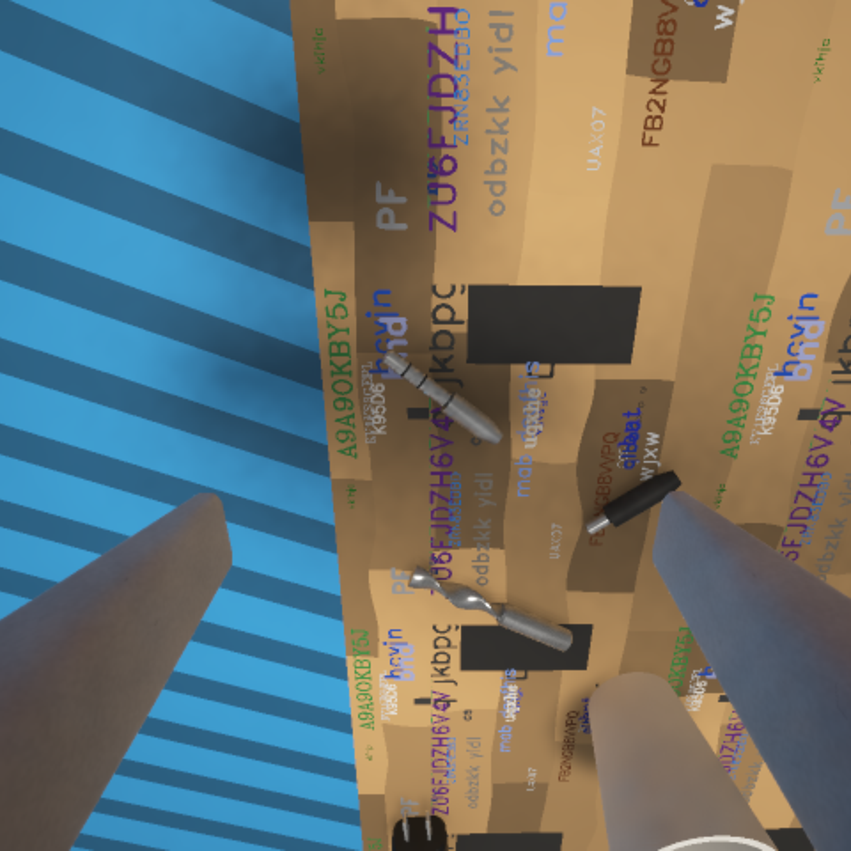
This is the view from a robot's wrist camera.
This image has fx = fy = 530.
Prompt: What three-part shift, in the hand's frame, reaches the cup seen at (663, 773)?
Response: Right: 8.8 cm, down: 16.0 cm and forward: 5.6 cm.

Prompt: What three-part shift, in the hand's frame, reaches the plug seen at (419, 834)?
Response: Left: 1.6 cm, down: 27.4 cm and forward: 9.7 cm.

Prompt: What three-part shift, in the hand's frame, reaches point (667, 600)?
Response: Right: 10.5 cm, down: 12.1 cm and forward: 11.3 cm.

